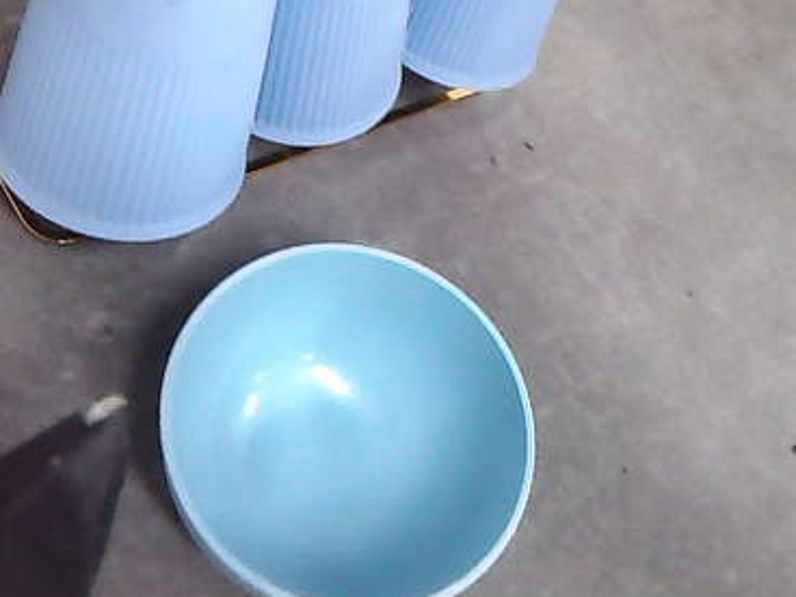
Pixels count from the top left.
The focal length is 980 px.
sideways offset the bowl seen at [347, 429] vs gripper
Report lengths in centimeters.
4.4 centimetres left.

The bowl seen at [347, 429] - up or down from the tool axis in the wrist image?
Down.

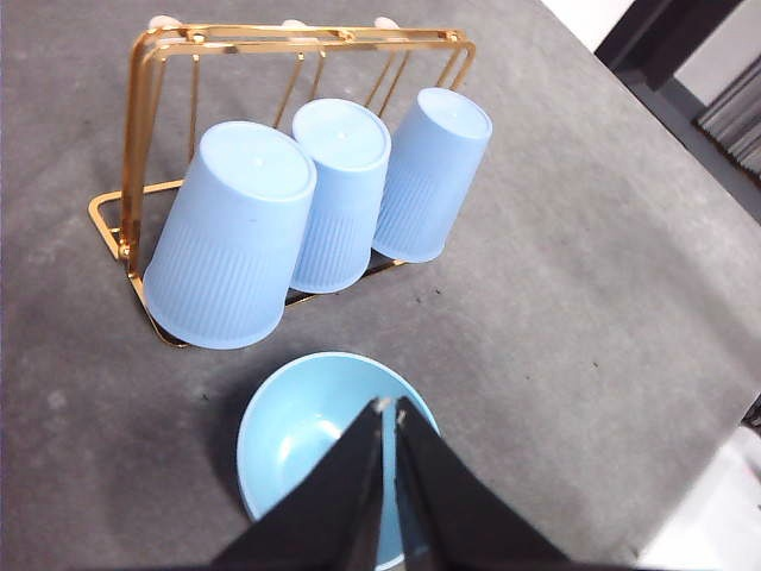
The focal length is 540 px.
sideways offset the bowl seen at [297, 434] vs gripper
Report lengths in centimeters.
5.8 centimetres left.

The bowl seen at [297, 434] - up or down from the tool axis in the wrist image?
Down.

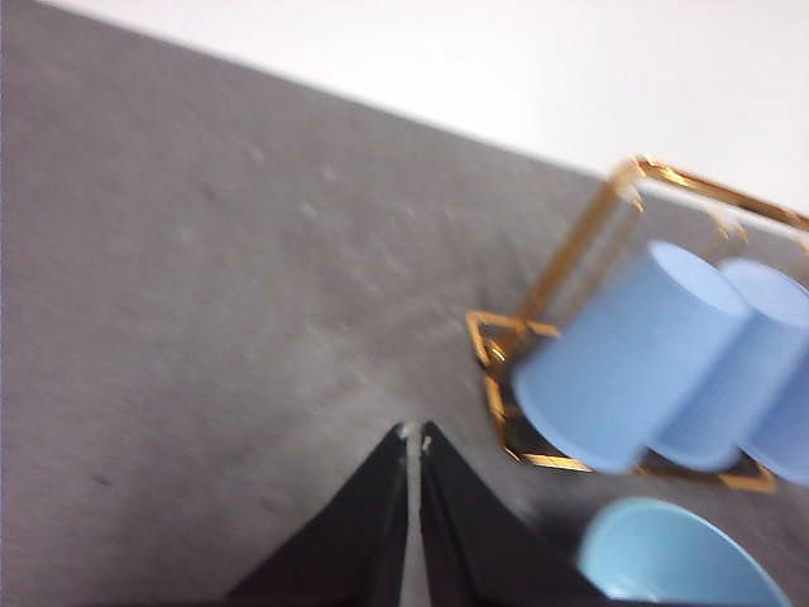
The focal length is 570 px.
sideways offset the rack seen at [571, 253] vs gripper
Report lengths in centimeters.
9.2 centimetres right.

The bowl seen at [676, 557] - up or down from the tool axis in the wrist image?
Down.

